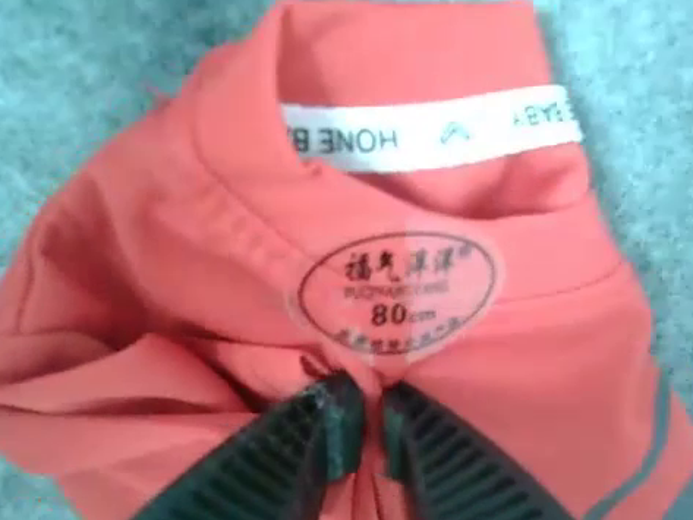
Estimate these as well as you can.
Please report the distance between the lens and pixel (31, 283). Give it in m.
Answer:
0.127 metres.
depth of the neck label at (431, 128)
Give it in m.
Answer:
0.118 metres.
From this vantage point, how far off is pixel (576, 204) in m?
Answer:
0.122 metres.
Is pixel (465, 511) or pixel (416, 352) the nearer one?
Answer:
Pixel (465, 511).
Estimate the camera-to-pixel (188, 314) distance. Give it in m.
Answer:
0.130 metres.
